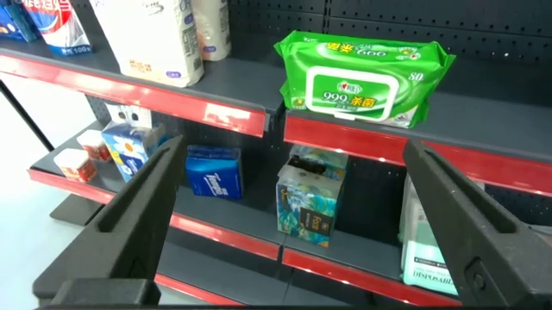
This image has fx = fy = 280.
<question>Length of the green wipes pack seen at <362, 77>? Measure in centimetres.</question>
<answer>18.8 centimetres.</answer>
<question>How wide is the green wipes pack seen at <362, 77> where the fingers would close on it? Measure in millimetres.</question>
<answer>108 millimetres.</answer>
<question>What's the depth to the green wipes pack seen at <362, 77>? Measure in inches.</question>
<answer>13.8 inches.</answer>
